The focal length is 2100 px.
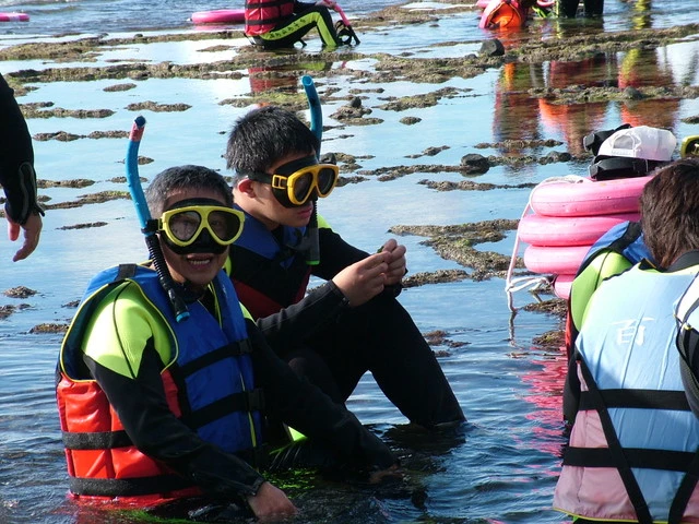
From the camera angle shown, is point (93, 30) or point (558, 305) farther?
point (93, 30)

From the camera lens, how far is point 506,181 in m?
14.4

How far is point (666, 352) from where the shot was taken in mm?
4723

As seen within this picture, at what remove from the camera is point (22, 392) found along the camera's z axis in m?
8.83

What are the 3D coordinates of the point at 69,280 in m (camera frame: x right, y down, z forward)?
(-1.58, 0.10, 11.86)

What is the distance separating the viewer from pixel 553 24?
3311cm

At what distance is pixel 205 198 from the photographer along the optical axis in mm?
5962

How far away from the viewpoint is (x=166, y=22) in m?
43.9

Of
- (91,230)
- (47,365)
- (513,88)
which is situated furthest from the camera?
(513,88)

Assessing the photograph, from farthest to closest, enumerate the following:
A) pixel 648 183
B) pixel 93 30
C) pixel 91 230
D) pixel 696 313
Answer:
1. pixel 93 30
2. pixel 91 230
3. pixel 648 183
4. pixel 696 313

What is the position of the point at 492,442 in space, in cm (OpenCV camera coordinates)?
(50, 63, 735)

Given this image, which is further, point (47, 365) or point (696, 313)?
point (47, 365)

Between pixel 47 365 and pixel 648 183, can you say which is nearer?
pixel 648 183

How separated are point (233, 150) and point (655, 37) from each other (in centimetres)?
2164

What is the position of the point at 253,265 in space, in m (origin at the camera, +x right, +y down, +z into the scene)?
(-0.32, 0.01, 7.11)

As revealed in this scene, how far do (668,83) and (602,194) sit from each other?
11.6 metres

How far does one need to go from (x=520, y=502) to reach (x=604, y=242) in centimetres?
84

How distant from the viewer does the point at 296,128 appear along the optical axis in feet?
23.1

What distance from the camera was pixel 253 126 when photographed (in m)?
7.05

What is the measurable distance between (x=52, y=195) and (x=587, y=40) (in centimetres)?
1396

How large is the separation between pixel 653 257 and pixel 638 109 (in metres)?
13.5

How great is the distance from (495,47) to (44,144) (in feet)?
28.3

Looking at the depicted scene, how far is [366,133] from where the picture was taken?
59.7 ft
